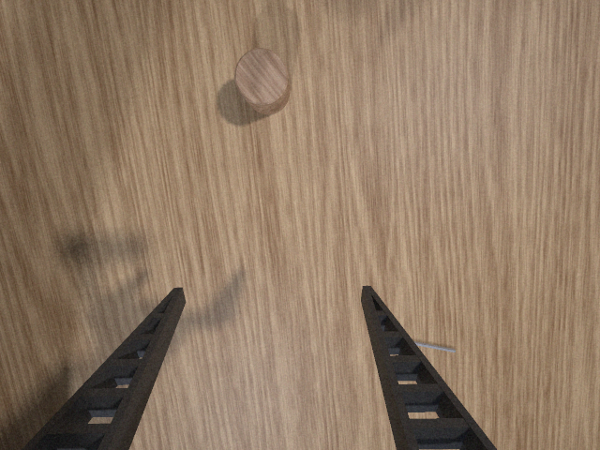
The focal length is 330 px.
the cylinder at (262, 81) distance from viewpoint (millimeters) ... 233
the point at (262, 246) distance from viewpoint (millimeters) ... 307
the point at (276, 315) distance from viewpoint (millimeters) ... 320
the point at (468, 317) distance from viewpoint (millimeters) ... 320
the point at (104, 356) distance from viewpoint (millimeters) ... 328
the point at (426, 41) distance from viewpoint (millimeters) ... 275
